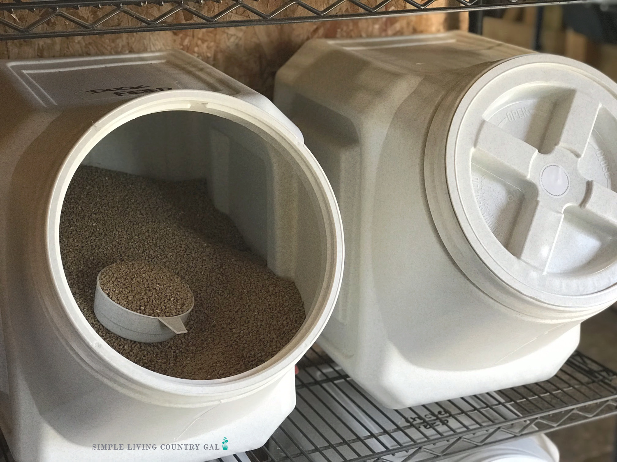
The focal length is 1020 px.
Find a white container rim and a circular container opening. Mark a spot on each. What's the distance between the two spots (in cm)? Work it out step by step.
White container rim: pixel (149, 378), depth ~ 81.4 cm
Circular container opening: pixel (207, 235), depth ~ 105.7 cm
Offset in the image plane ~ 11.5 cm
Depth offset = 105.7 - 81.4 = 24.3 cm
Total distance = sqrt(offset in the image plane**2 + depth offset**2) = sqrt(11.5**2 + 24.3**2) = 26.9 cm
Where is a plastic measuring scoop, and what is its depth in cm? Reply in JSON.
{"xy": [136, 321], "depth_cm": 89.0}
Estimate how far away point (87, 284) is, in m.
0.924
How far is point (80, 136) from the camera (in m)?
0.822
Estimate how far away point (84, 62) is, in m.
1.056
